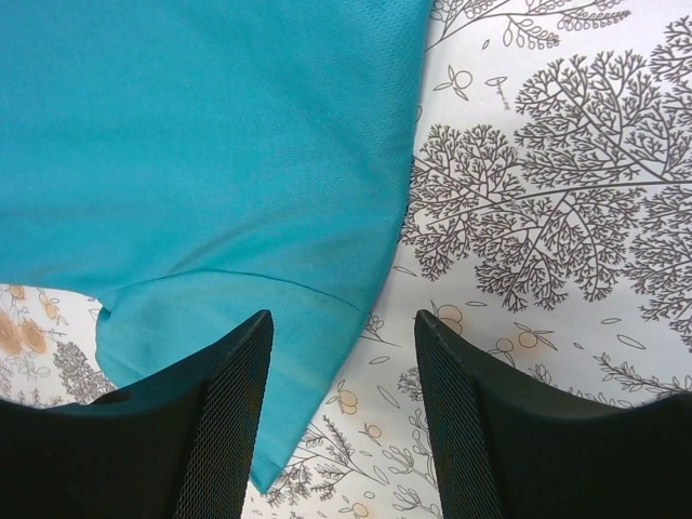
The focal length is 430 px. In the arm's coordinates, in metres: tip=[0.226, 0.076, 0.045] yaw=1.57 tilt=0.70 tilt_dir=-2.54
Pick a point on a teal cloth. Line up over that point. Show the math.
Teal cloth: at (205, 154)
Spot straight below the gripper: (378, 287)
Offset right in the image ≈ -0.088 m
Offset up in the image ≈ 0.053 m
Image right, in the arm's axes = (cos(yaw), sin(yaw)) = (cos(1.57), sin(1.57)) = (0.001, 1.000)
Image up, in the arm's axes = (-sin(yaw), cos(yaw)) = (-1.000, 0.001)
Move = offset right × image right + offset up × image up = -0.088 × (0.001, 1.000) + 0.053 × (-1.000, 0.001) = (-0.053, -0.088) m
Target = tip + move = (0.226, 0.076) + (-0.053, -0.088) = (0.173, -0.012) m
Distance to move = √((-0.053)² + (-0.088)²) = 0.103 m
Already lined up (within 0.02 m)? 0.103 ≥ 0.02, so no
